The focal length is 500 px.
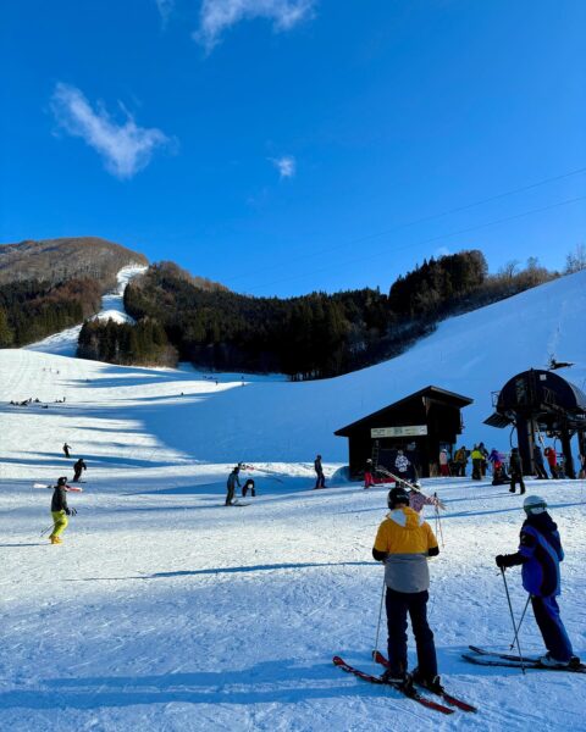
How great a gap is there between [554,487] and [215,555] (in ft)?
41.1

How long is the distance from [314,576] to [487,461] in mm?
23054

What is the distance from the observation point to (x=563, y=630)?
15.1ft

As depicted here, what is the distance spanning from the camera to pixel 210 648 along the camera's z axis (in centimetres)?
532

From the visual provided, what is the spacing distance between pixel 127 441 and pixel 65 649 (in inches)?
1389

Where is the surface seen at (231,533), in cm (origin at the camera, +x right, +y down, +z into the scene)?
(-165, 449, 1328)

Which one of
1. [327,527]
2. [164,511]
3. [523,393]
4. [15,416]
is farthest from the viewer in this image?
[15,416]

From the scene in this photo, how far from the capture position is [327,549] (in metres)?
10.5

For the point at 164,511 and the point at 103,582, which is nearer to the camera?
the point at 103,582

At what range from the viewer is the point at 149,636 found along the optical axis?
580cm

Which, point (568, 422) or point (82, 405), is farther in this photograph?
point (82, 405)

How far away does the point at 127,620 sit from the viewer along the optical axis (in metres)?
6.46

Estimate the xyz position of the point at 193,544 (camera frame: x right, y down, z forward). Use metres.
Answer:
(-2.39, 4.29, 11.92)

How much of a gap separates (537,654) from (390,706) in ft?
6.06

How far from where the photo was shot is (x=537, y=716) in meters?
3.74

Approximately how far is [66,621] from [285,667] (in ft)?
11.2

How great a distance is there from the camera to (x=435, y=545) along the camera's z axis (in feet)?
15.3

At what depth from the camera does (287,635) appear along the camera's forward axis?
559 centimetres

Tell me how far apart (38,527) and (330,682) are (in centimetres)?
1374

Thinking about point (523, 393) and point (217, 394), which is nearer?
point (523, 393)

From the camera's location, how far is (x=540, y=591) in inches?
183

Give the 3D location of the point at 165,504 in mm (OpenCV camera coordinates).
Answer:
(-5262, 5715, 20484)

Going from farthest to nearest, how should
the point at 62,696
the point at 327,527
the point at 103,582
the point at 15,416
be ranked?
the point at 15,416, the point at 327,527, the point at 103,582, the point at 62,696
